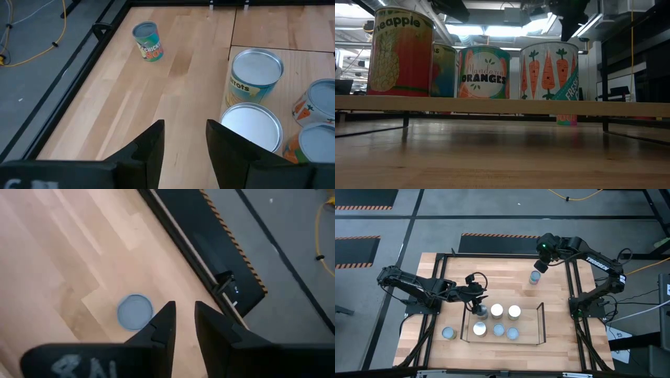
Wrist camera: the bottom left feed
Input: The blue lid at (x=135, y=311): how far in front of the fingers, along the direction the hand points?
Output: About 16.1 centimetres
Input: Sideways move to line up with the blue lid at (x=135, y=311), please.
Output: 6.7 centimetres left
